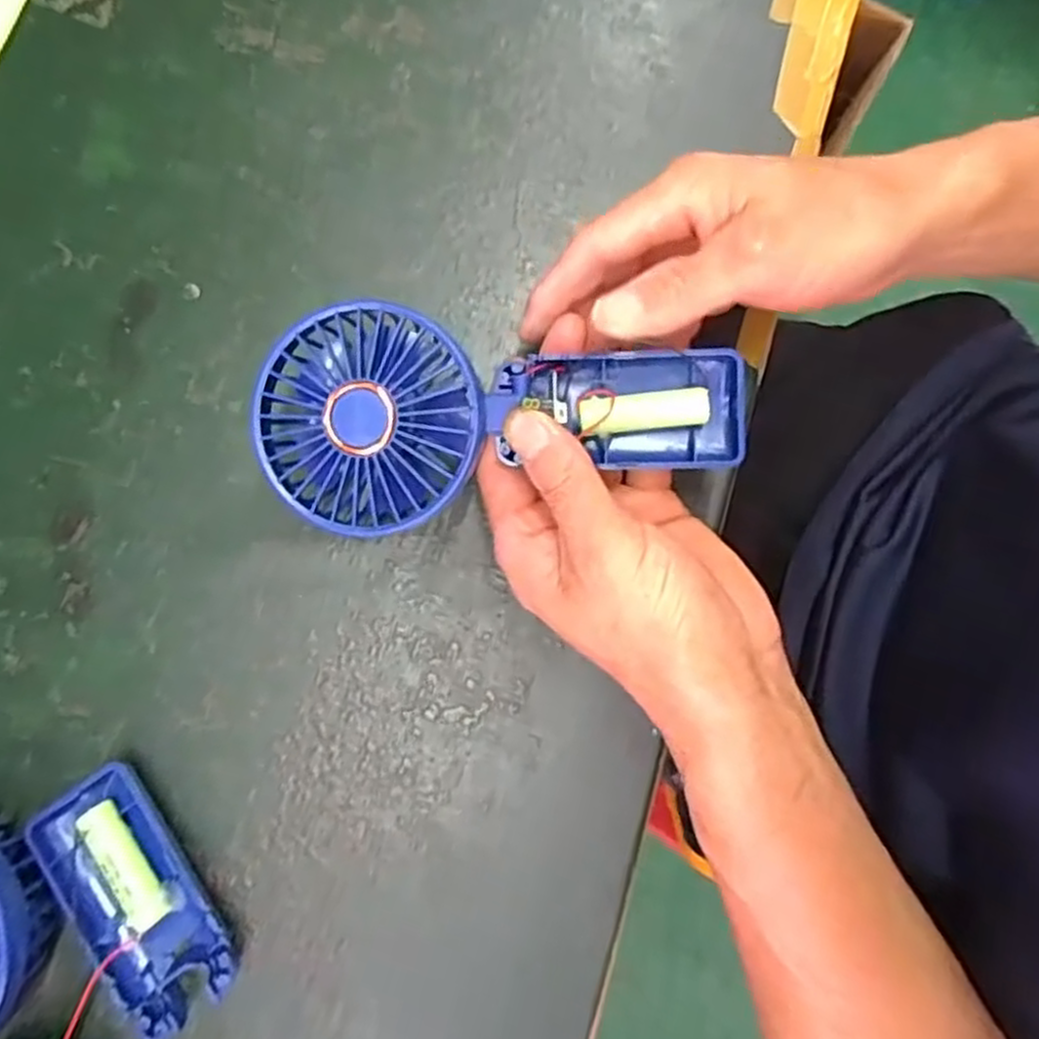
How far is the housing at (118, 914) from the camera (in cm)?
29.6
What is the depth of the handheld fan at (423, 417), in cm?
29.0
